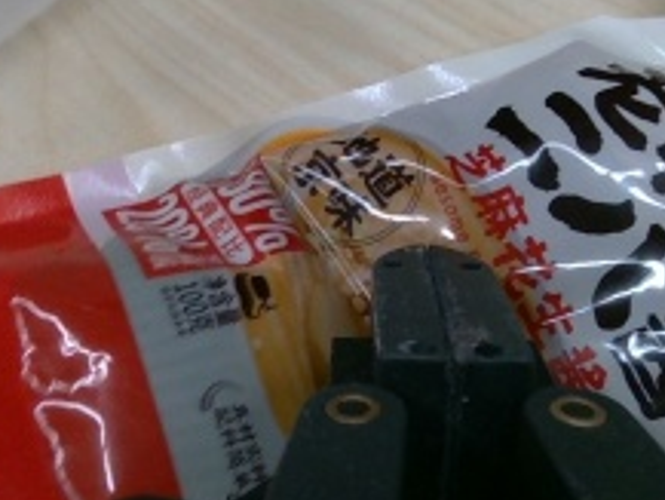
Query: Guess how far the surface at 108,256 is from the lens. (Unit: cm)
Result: about 10.9 cm
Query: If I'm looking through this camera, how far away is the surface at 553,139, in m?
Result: about 0.113 m
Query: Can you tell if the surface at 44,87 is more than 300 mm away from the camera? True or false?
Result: false
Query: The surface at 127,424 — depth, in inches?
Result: about 3.9 in
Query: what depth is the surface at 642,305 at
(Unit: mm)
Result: about 105 mm
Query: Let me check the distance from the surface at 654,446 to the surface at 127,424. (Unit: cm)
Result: about 7.1 cm
